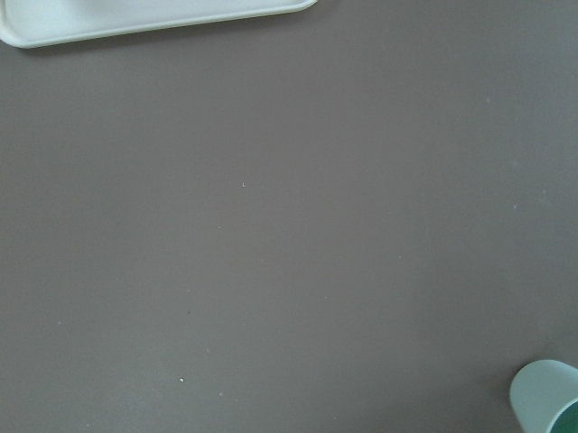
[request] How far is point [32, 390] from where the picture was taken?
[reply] Approx. 0.390m
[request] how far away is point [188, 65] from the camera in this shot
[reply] Approx. 0.363m
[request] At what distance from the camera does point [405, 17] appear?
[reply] Approx. 0.341m
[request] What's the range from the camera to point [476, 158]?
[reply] Approx. 0.338m
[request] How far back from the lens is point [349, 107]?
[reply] Approx. 0.349m
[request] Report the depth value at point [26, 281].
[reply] Approx. 0.387m
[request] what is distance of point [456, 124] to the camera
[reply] Approx. 0.339m
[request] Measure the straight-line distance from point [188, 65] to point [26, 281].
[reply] Approx. 0.248m
